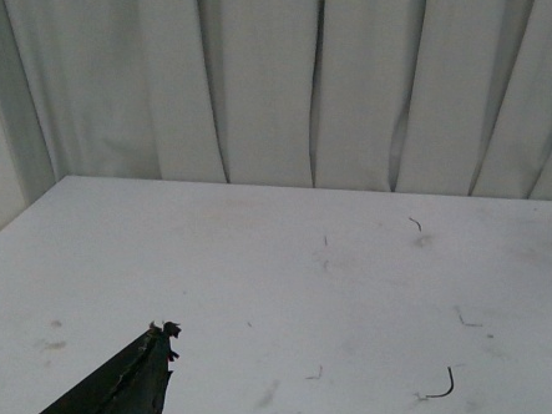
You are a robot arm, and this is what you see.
Prompt: How far back from the lens is the surface at <15, 361>? Roughly is fine. Write numbers in words.
Response: Forty-five centimetres.

Prompt: How far does the surface at <509, 362> lie from the point of view of this shot? Roughly is fine. Write numbers in words.
Response: Forty-three centimetres.

Prompt: Is the surface at <353, 301> or the surface at <525, 131> the nearer one?
Response: The surface at <353, 301>.

Prompt: distance camera the surface at <436, 218>
Roughly is fine. Write numbers in words.
Response: Sixty-five centimetres.

